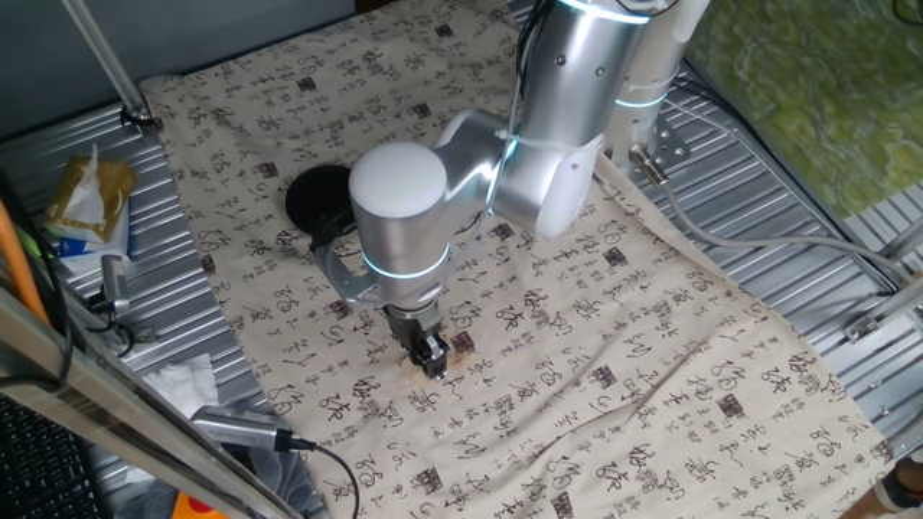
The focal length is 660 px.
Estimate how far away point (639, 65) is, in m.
1.005
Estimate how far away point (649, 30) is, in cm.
95.3
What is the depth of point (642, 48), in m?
0.980
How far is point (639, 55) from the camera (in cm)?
99.1
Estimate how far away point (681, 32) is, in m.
0.943
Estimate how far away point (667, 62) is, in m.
1.001
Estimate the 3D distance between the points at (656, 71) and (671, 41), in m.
0.061
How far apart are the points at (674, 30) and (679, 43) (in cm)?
4.1
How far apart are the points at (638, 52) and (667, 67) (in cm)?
5.6
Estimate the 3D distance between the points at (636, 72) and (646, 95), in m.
0.056
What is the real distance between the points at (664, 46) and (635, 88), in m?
0.090
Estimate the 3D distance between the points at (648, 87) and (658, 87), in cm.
1.9
